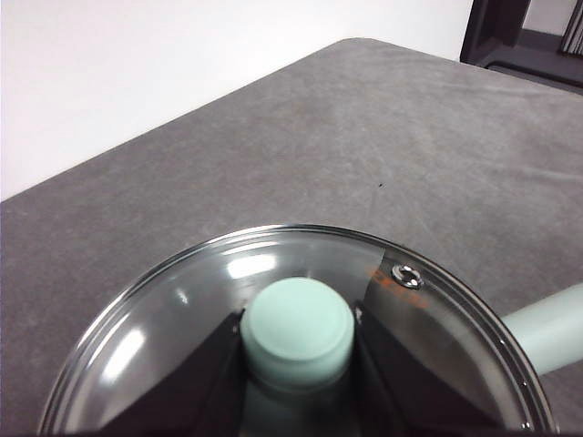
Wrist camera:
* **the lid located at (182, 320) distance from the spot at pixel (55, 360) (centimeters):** 18.9
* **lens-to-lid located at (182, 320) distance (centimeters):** 17.2
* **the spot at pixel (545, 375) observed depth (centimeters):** 29.3
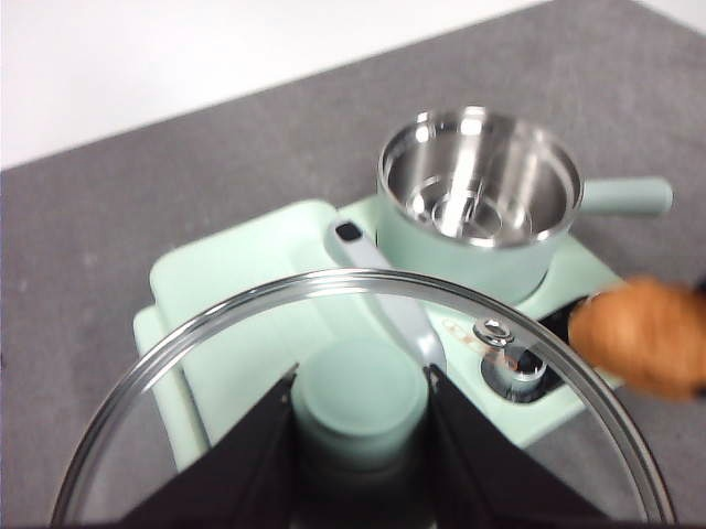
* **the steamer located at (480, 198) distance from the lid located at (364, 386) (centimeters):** 37.8
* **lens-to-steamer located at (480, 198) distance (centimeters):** 45.9
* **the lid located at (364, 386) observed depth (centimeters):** 10.7
